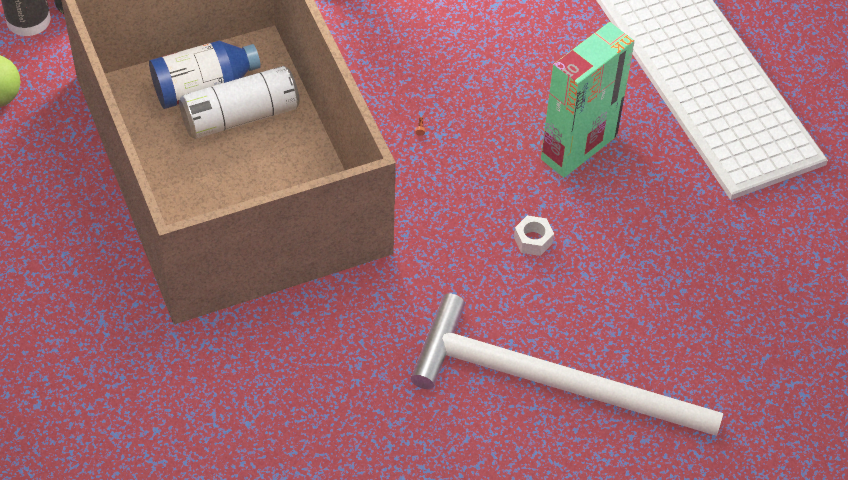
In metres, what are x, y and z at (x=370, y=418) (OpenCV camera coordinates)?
(-0.057, 0.190, 1.939)

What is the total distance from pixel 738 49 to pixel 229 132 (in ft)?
2.06

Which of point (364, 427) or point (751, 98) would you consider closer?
point (364, 427)

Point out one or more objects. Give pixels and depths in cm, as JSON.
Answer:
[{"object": "bottle", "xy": [200, 69], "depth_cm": 213.5}, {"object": "box", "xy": [586, 99], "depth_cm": 203.3}]

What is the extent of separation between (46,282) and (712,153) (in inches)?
30.78

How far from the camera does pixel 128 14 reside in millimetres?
2134

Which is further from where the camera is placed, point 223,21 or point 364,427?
point 223,21

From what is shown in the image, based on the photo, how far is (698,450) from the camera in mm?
1928

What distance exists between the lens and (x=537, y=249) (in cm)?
205.6

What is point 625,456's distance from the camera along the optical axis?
192.1cm

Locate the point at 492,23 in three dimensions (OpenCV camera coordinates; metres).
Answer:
(0.085, -0.269, 2.266)

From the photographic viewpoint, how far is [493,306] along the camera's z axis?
2.02m

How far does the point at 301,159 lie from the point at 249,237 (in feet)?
0.75

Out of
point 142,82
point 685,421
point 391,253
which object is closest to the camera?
point 685,421

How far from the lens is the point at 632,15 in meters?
2.26

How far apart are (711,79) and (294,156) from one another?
51.3cm

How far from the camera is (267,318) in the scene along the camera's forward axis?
200.8cm

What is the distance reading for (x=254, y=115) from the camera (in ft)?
6.99
